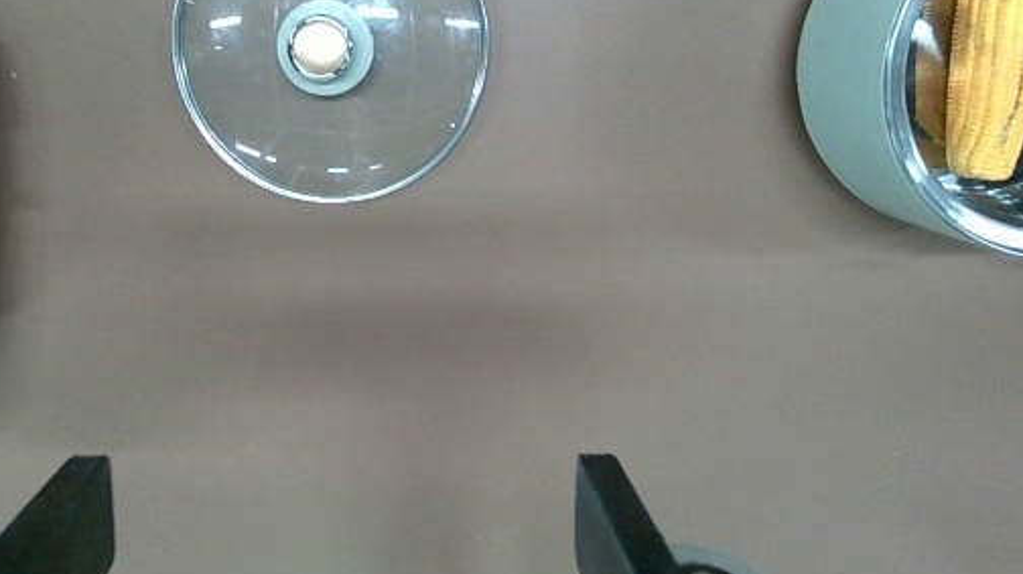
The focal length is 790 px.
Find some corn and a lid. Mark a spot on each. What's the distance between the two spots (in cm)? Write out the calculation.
Corn: at (989, 61), depth ≈ 50.0 cm
Lid: at (329, 45), depth ≈ 53.9 cm
Gap across the image ≈ 42.6 cm
Depth gap = 53.9 - 50.0 = 3.9 cm
Total distance = √(gap across the image² + depth gap²) = √(42.6² + 3.9²) = 42.8 cm
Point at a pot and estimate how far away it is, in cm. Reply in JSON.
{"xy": [847, 86], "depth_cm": 51.4}
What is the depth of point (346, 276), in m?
0.633
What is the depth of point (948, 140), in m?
0.528
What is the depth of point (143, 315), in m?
0.643
